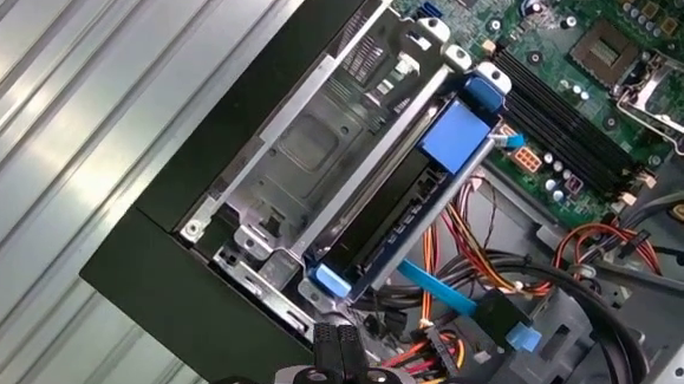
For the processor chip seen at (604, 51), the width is 4 cm.
